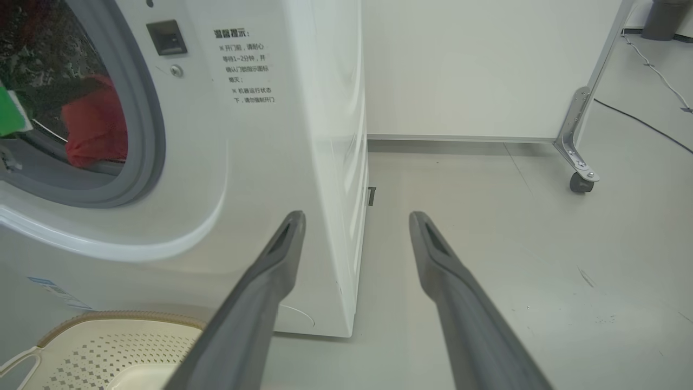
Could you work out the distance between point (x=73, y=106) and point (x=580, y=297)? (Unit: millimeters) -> Approx. 808 millimetres
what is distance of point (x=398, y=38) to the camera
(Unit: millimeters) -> Approx. 628 millimetres
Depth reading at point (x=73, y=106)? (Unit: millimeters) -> Approx. 291 millimetres
